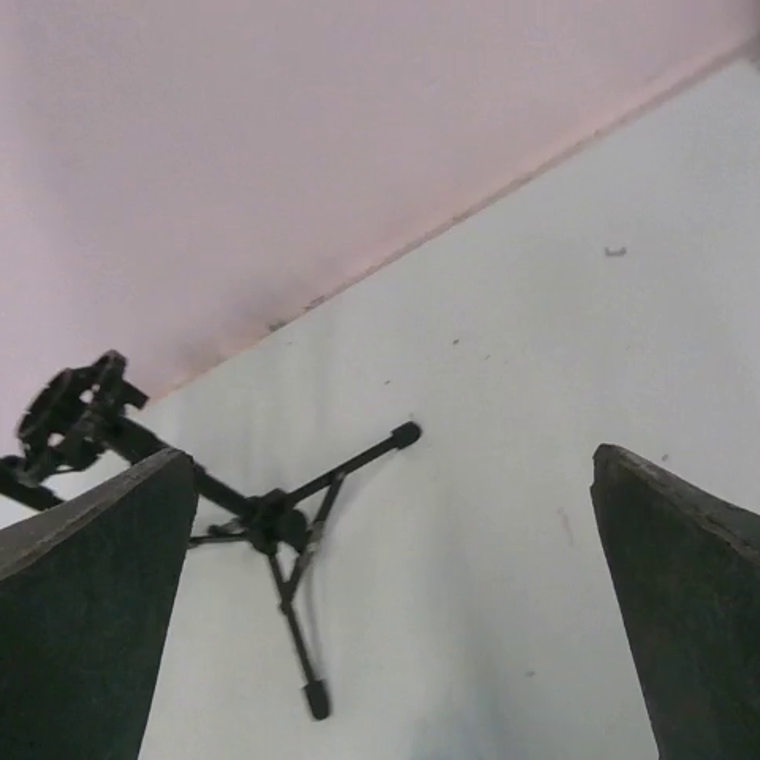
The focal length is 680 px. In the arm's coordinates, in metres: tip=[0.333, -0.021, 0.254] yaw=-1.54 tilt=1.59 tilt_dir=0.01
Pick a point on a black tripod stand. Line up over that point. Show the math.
Black tripod stand: at (75, 428)
Going straight down, the gripper lands at: (691, 716)
Gap right in the picture ≈ -0.254 m
Gap up in the picture ≈ 0.149 m
Picture right, in the arm's axes = (cos(yaw), sin(yaw)) = (cos(-1.54), sin(-1.54)) = (0.031, -1.000)
Picture up, in the arm's axes = (-sin(yaw), cos(yaw)) = (1.000, 0.031)
Move = gap right × picture right + gap up × picture up = -0.254 × (0.031, -1.000) + 0.149 × (1.000, 0.031) = (0.141, 0.259) m
Target = tip + move = (0.333, -0.021) + (0.141, 0.259) = (0.474, 0.238) m
Length of the move = √(0.141² + 0.259²) = 0.295 m
Lined up to begin with (within 0.02 m)? 0.295 ≥ 0.02, so no
